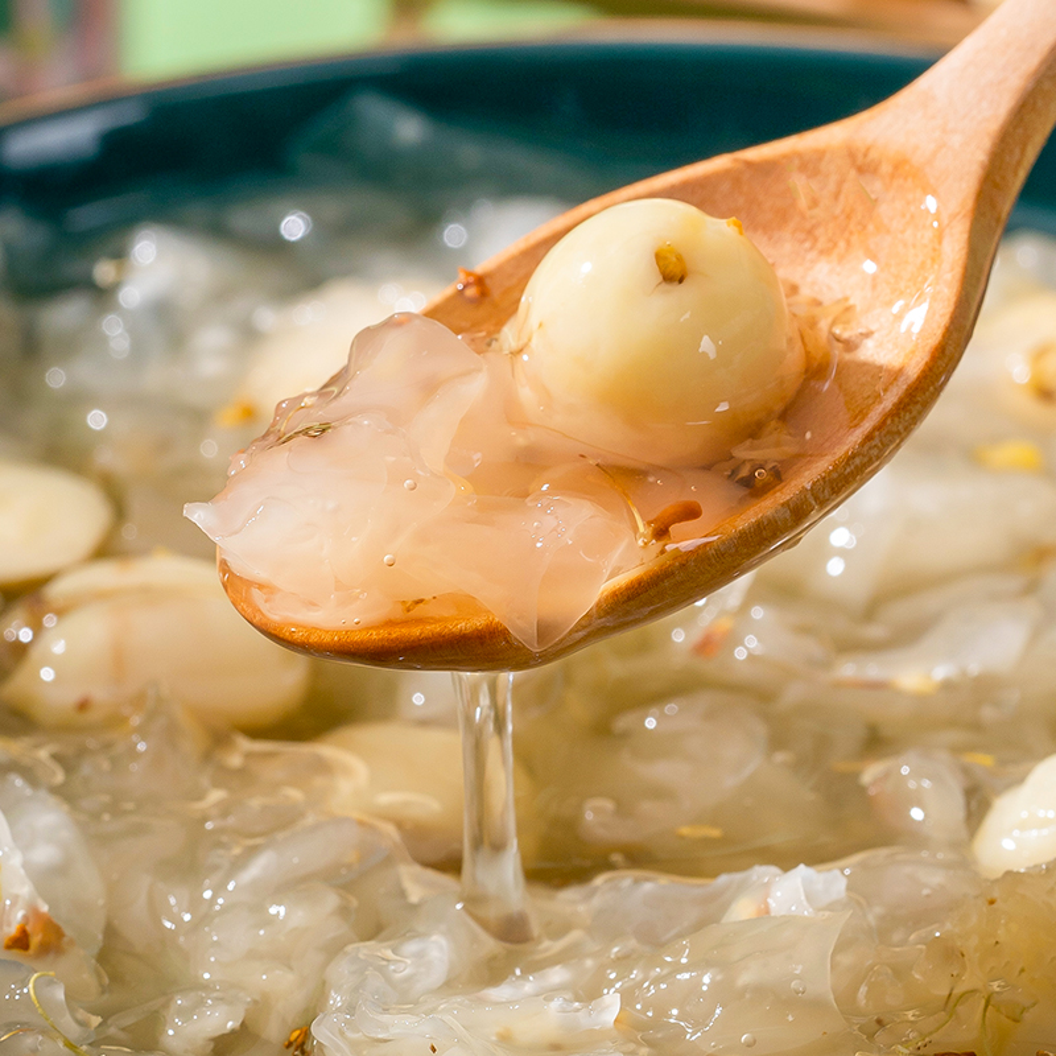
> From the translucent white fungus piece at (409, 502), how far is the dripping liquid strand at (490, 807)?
1 inch
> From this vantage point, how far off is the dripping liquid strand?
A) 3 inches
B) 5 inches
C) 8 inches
B
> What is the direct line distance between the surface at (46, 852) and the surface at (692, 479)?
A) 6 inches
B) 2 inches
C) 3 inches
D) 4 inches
B
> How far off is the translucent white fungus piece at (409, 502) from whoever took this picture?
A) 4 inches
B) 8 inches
A
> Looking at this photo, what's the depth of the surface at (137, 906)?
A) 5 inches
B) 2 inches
A
